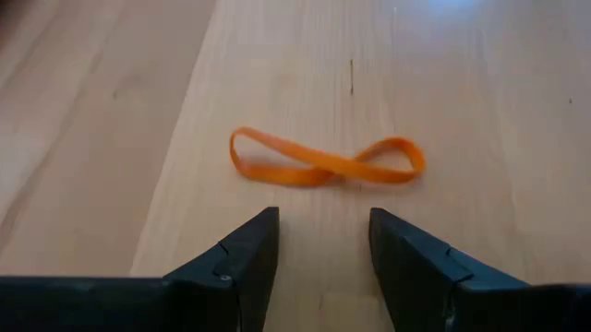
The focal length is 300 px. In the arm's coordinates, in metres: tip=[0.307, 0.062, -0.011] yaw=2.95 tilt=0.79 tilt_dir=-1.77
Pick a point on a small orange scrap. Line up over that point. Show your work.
Small orange scrap: pixel (333, 165)
Spot straight below the gripper: (325, 221)
Error right in the image: about 0.002 m
Error up in the image: about 0.019 m
Image right, in the arm's axes = (cos(yaw), sin(yaw)) = (cos(2.95), sin(2.95)) = (-0.982, 0.190)
Image up, in the arm's axes = (-sin(yaw), cos(yaw)) = (-0.190, -0.982)
Move = error right * image right + error up * image up = 0.002 * (-0.982, 0.190) + 0.019 * (-0.190, -0.982) = (-0.006, -0.018) m
New position = tip + move = (0.307, 0.062) + (-0.006, -0.018) = (0.301, 0.044) m
Distance to move = sqrt((-0.006)^2 + (-0.018)^2) = 0.019 m
Lined up already (within 0.02 m)? 0.019 < 0.02, so yes
